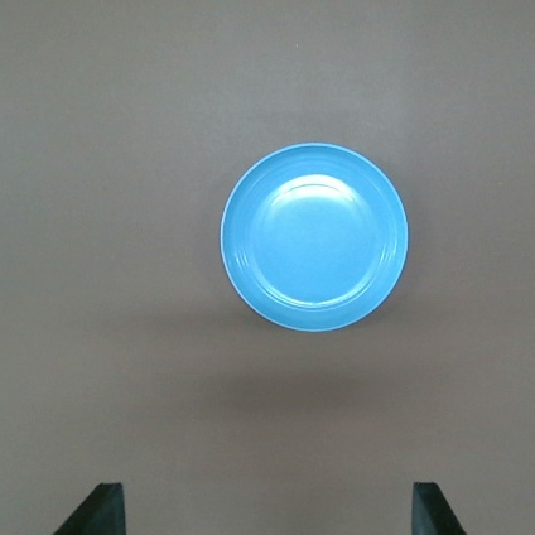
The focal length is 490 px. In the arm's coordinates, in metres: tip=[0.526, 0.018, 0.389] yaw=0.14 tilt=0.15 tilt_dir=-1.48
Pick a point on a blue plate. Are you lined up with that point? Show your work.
Blue plate: at (314, 230)
Going straight down, the gripper lands at: (293, 281)
Error right in the picture ~ 0.024 m
Error up in the picture ~ 0.054 m
Picture right, in the arm's axes = (cos(yaw), sin(yaw)) = (cos(0.14), sin(0.14)) = (0.990, 0.140)
Picture up, in the arm's axes = (-sin(yaw), cos(yaw)) = (-0.140, 0.990)
Move = error right * picture right + error up * picture up = 0.024 * (0.990, 0.140) + 0.054 * (-0.140, 0.990) = (0.016, 0.057) m
Target = tip + move = (0.526, 0.018) + (0.016, 0.057) = (0.542, 0.075) m
Distance to move = sqrt(0.016**2 + 0.057**2) = 0.059 m
Lined up (within 0.02 m)? 0.059 >= 0.02, so no
